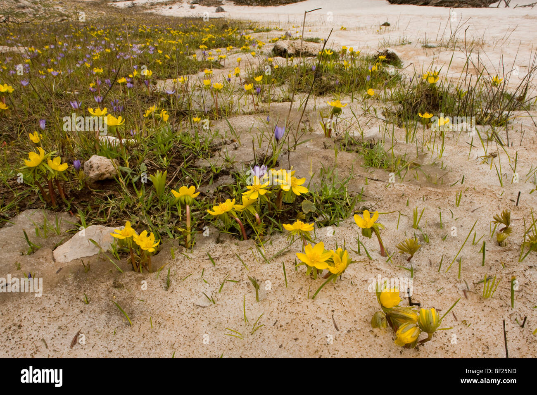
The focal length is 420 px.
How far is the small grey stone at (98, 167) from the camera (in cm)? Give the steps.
Endpoints: (83, 171), (118, 171)
Real size ≈ 4.2 cm
Size in pixels = 118 - 83 = 35 px
Depth = focal length × real size / size in pixels = 420 × 4.2 / 35 = 50.4 cm
